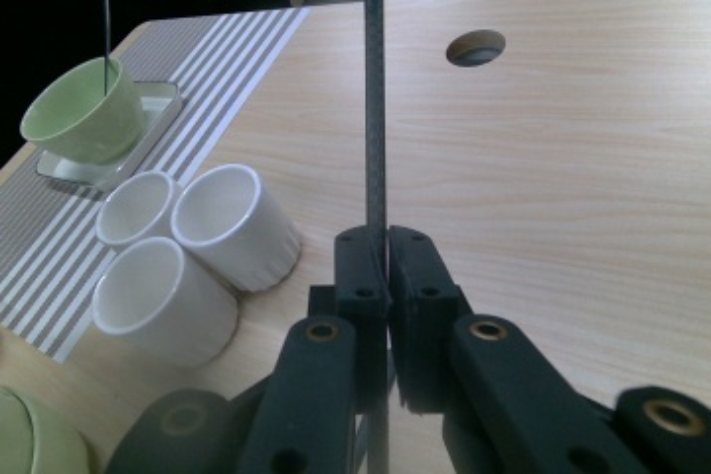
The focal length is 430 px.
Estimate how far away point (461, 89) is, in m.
0.34
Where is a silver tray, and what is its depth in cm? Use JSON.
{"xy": [101, 176], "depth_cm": 45.2}
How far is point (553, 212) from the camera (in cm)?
26.0
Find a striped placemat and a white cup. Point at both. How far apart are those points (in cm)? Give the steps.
Striped placemat: pixel (26, 277), depth ~ 40.4 cm
White cup: pixel (237, 230), depth ~ 24.8 cm
Offset in the image plane ~ 24.3 cm
Depth offset = 40.4 - 24.8 = 15.6 cm
Straight-line distance = sqrt(offset in the image plane**2 + depth offset**2) = sqrt(24.3**2 + 15.6**2) = 28.9 cm
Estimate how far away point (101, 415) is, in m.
0.29
